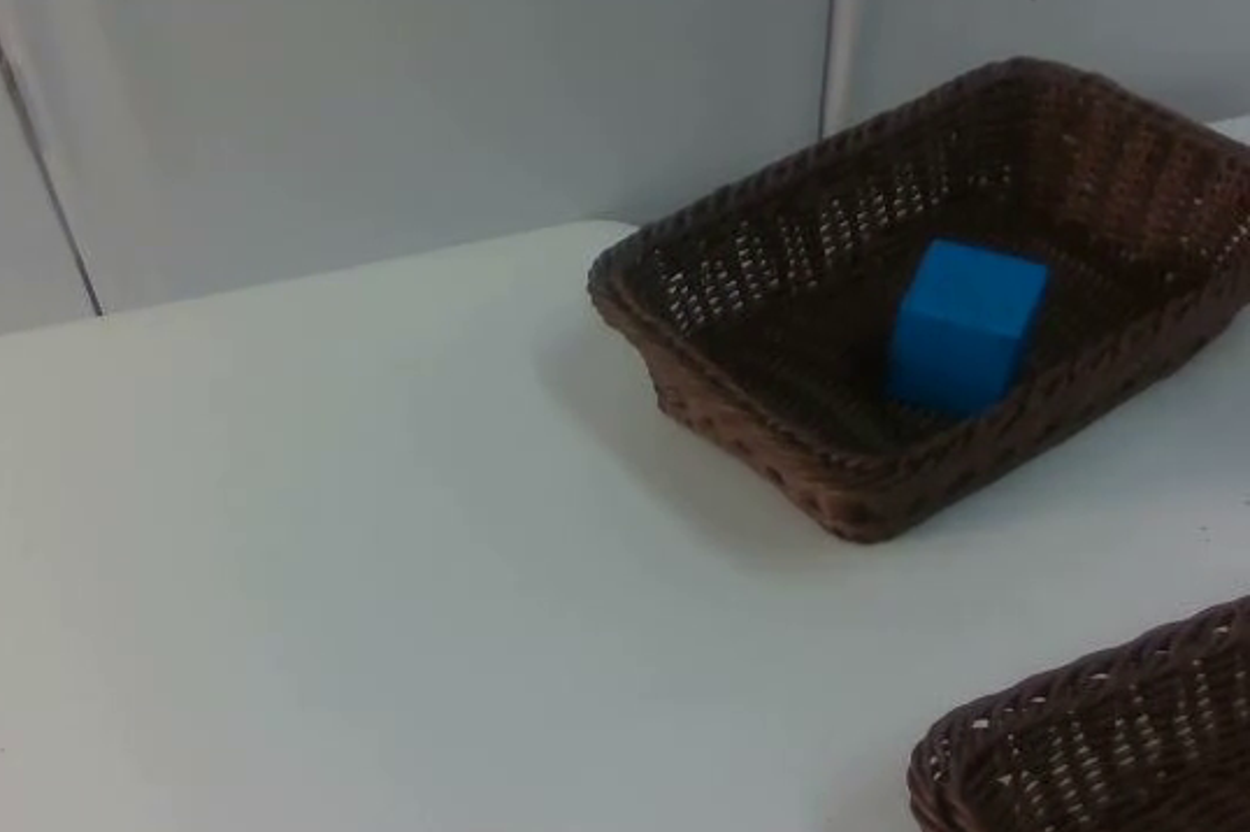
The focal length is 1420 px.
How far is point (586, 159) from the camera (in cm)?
74.9
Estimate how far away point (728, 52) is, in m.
0.72
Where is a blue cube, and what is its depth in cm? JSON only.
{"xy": [967, 324], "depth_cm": 58.3}
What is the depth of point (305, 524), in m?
0.64
